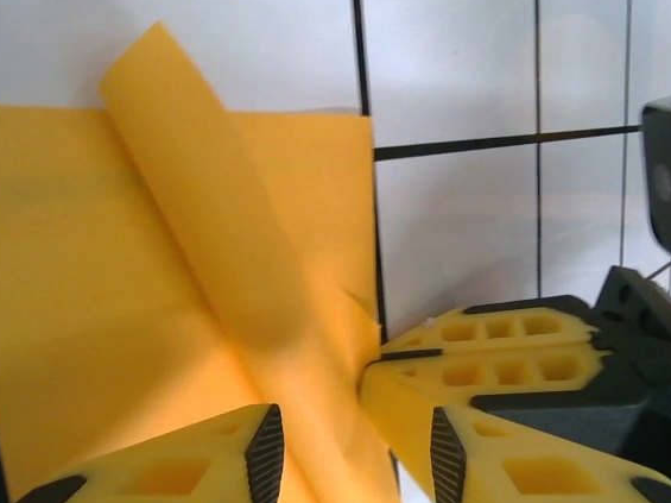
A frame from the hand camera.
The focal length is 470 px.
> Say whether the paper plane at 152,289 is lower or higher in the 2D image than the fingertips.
higher
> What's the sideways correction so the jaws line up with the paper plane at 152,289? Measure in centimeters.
left by 4.4
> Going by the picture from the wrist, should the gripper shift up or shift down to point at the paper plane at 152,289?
up
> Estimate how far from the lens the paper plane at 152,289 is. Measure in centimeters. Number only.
10.0
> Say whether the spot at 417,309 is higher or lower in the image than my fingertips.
higher
